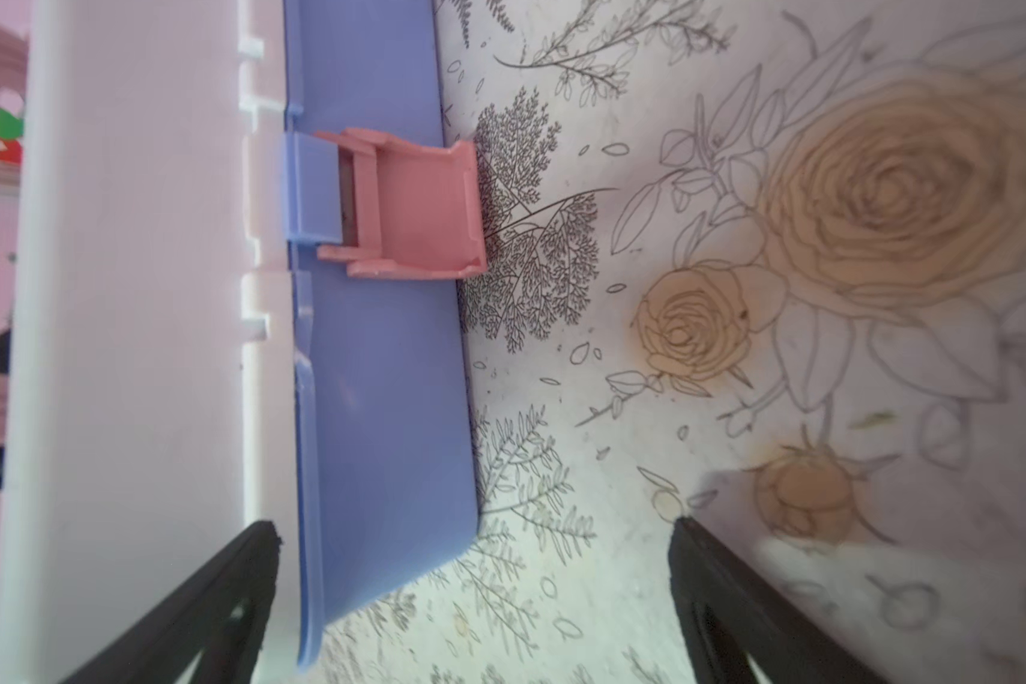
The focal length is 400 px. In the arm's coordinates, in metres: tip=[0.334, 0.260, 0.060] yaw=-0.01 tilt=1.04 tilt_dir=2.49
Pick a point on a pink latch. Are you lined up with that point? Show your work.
Pink latch: pixel (418, 232)
Where the gripper would land, going straight down: (592, 500)
Error right in the image ~ -0.050 m
Error up in the image ~ 0.083 m
Image right, in the arm's axes = (cos(yaw), sin(yaw)) = (cos(-0.01), sin(-0.01)) = (1.000, -0.010)
Image up, in the arm's axes = (-sin(yaw), cos(yaw)) = (0.010, 1.000)
Move = error right * image right + error up * image up = -0.050 * (1.000, -0.010) + 0.083 * (0.010, 1.000) = (-0.049, 0.084) m
New position = tip + move = (0.334, 0.260) + (-0.049, 0.084) = (0.285, 0.344) m
Distance to move = sqrt((-0.049)**2 + 0.084**2) = 0.097 m
Lined up (within 0.02 m)? 0.097 >= 0.02, so no
